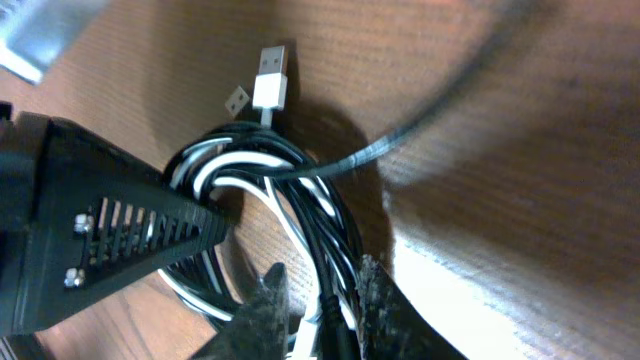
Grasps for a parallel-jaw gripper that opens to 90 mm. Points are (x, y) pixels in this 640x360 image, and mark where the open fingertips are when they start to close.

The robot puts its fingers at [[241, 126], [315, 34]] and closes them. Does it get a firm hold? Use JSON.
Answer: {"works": false, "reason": "slips"}

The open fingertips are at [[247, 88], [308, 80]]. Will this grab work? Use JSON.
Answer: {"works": true}

